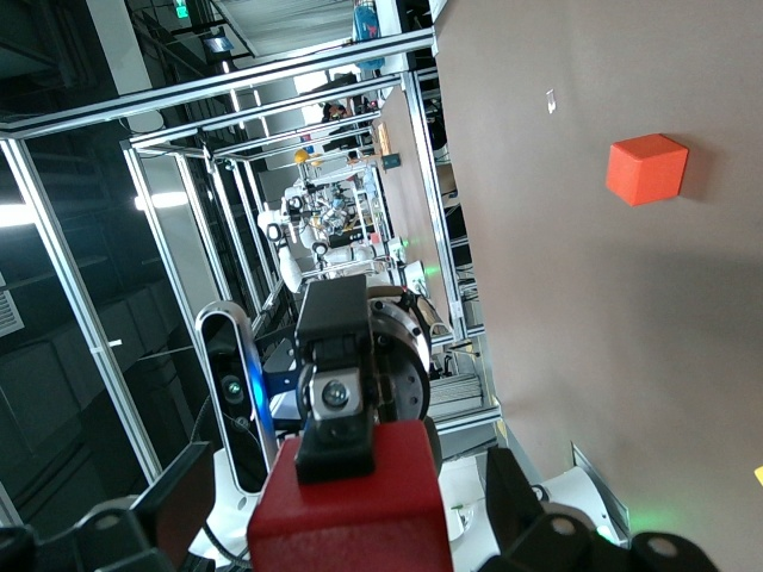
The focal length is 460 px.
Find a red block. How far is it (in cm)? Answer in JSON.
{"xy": [645, 173], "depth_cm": 43.6}
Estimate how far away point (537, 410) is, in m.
1.13
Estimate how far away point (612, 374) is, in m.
0.69
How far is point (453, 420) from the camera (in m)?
1.52
